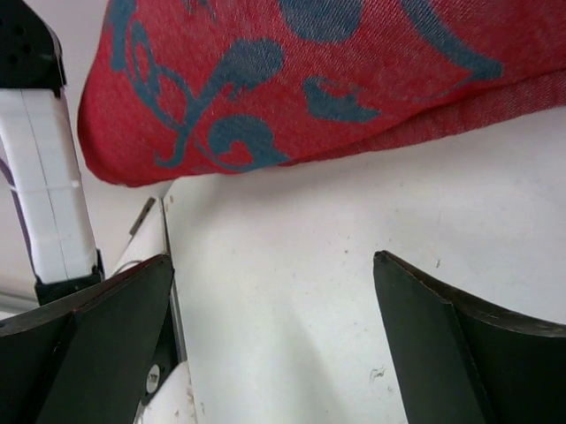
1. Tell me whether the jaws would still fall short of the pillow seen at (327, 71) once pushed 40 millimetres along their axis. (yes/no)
Yes
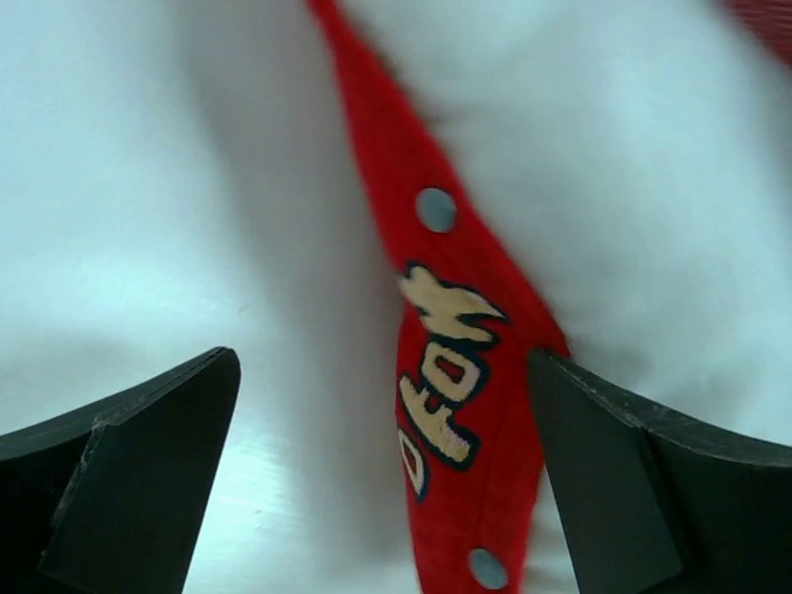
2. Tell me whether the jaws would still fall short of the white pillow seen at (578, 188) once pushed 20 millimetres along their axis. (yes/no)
Yes
